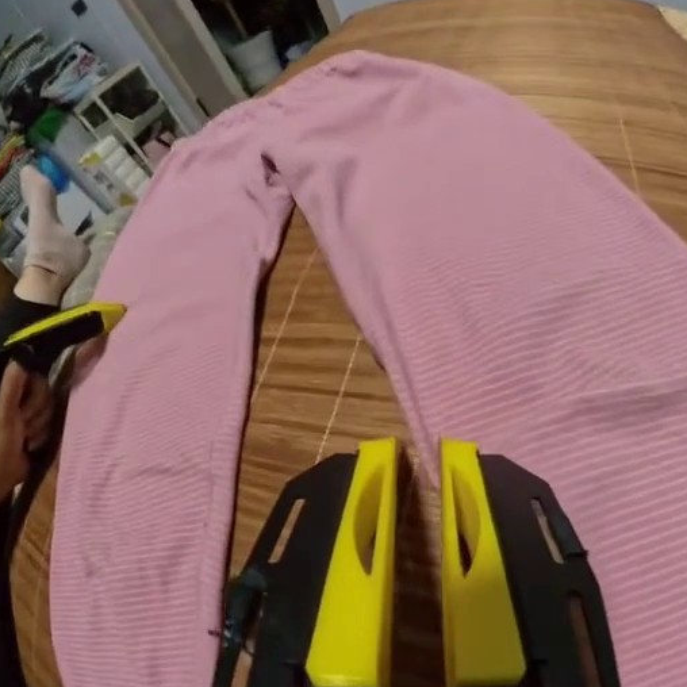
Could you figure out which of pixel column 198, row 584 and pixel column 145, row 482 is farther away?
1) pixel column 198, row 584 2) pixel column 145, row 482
2) pixel column 145, row 482
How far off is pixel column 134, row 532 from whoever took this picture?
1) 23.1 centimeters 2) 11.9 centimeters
1) 23.1 centimeters
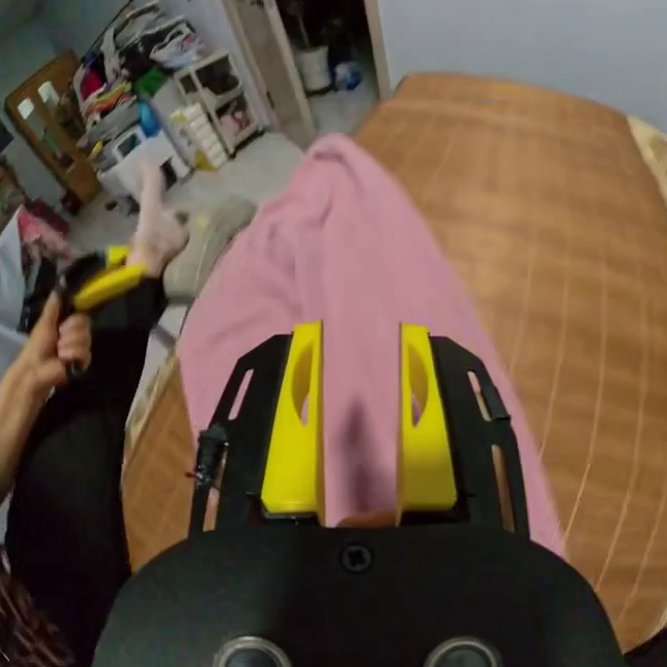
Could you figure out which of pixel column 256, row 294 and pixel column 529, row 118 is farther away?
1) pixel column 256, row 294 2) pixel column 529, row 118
2) pixel column 529, row 118
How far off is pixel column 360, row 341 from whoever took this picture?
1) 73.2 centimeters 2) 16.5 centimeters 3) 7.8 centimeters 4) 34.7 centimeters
4) 34.7 centimeters
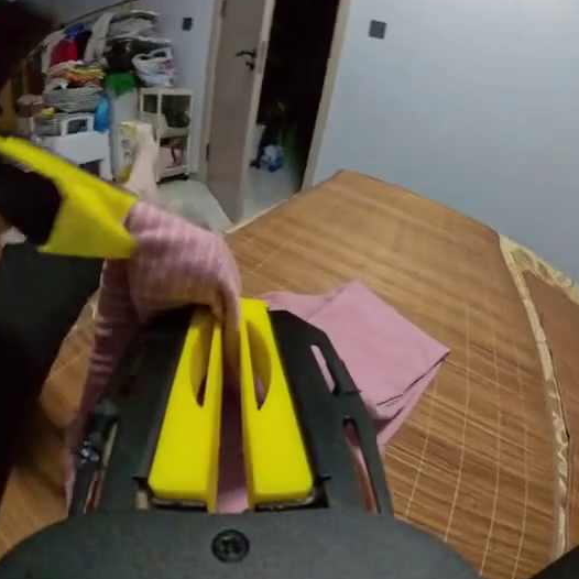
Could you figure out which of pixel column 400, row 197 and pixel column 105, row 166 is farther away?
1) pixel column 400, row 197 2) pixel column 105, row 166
2) pixel column 105, row 166
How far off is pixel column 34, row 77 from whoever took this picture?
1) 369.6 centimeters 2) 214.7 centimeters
2) 214.7 centimeters
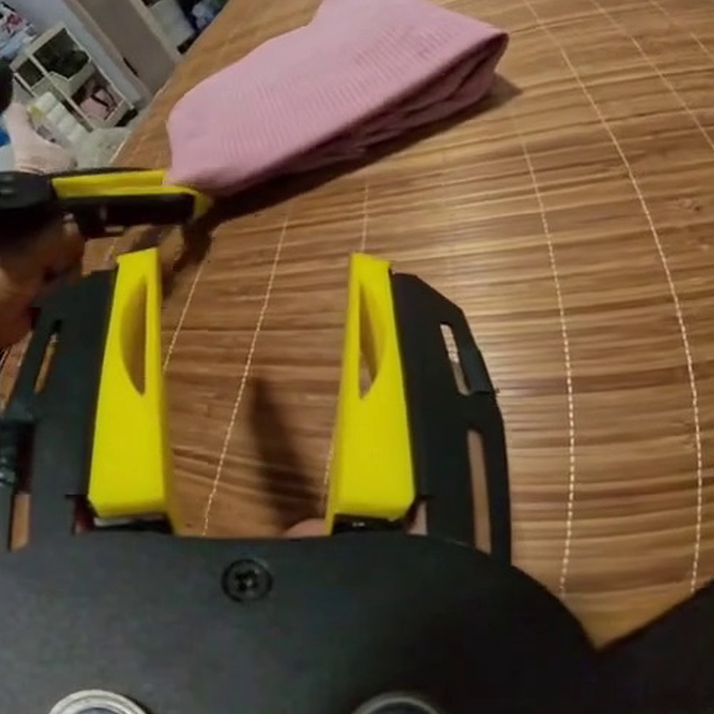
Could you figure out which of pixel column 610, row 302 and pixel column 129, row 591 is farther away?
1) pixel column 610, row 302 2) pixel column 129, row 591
1) pixel column 610, row 302
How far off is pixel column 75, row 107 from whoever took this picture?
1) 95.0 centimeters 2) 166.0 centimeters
2) 166.0 centimeters
